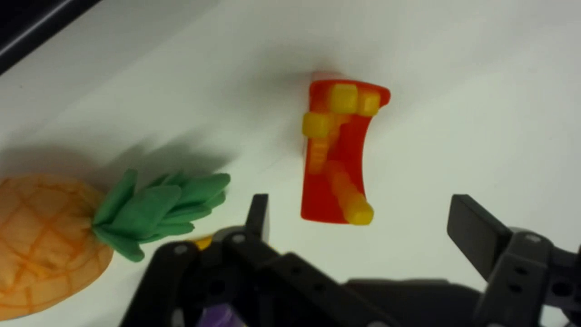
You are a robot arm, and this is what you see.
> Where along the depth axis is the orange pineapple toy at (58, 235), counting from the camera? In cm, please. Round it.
18
